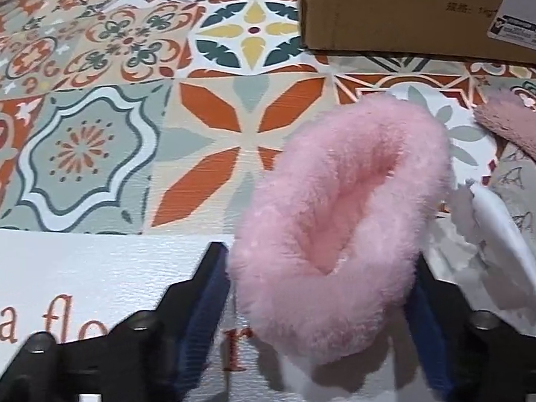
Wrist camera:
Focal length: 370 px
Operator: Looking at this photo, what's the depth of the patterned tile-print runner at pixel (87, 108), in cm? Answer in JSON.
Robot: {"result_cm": 18}
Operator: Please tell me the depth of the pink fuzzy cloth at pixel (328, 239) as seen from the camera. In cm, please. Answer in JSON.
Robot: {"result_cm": 10}
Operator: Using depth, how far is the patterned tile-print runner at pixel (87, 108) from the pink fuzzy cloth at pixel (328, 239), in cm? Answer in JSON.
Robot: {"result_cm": 16}
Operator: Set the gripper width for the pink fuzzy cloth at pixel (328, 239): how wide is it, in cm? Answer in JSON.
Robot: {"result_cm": 5}
